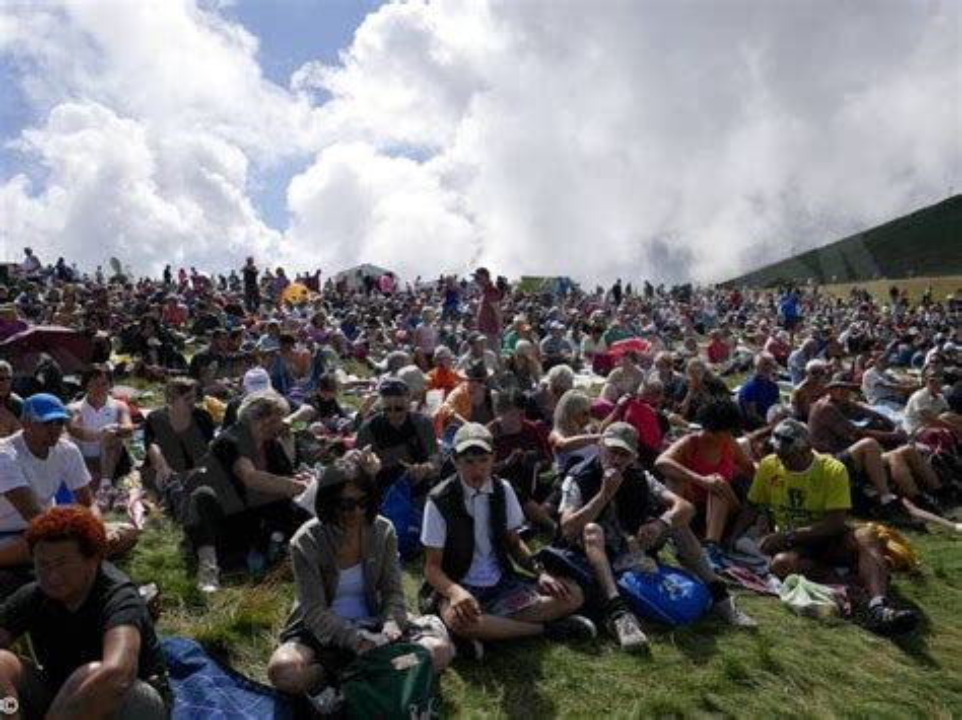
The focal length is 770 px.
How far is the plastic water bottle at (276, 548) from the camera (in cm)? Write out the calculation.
Endpoints: (279, 530), (275, 562)
Physical size ~ 25.8 cm
Apparent size = sqrt((279 - 275)**2 + (562 - 530)**2) = 32 px
Depth = focal length * physical size / apparent size = 770 * 25.8 / 32 = 620.8 cm
